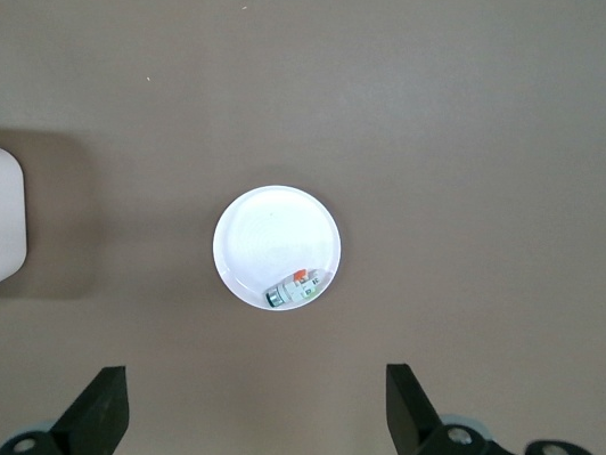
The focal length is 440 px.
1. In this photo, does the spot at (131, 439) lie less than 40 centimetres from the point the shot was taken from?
no
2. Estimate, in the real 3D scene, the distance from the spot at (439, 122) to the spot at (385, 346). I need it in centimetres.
approx. 33.8 centimetres
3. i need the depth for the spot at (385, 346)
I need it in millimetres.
approx. 679 millimetres
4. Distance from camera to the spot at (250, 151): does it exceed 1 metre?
no
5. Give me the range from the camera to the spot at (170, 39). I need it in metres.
approx. 0.600 metres
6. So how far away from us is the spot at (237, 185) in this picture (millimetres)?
approx. 637 millimetres
